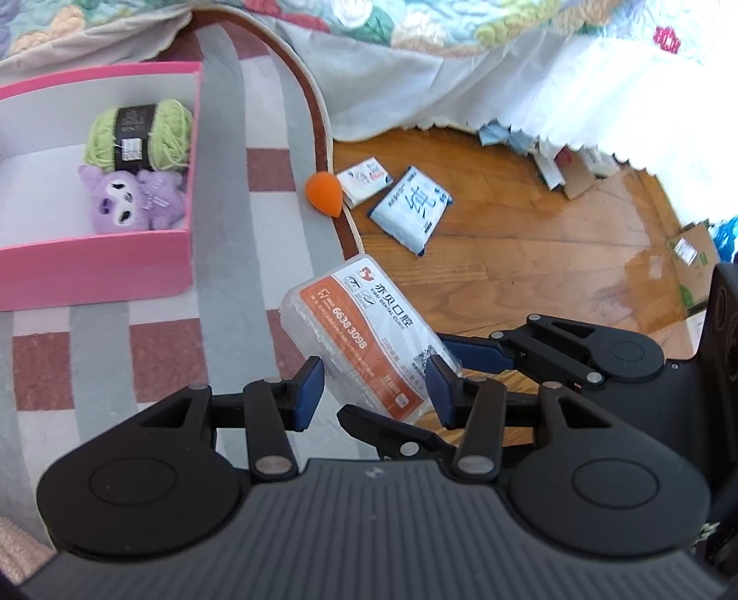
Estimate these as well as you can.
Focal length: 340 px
Measured from the camera, the surface at 241,229 is thirteen inches away.
From the viewpoint of this photo, the surface at 332,313 is six inches away.
The depth of the surface at 446,386 is four inches.
The z-distance from the camera to the surface at 639,253 is thirty-seven inches.
In camera coordinates, the surface at 644,160 has a depth of fifteen inches.
Measured in 3D, the distance from the surface at 241,229 to the surface at 577,338 is twelve inches.
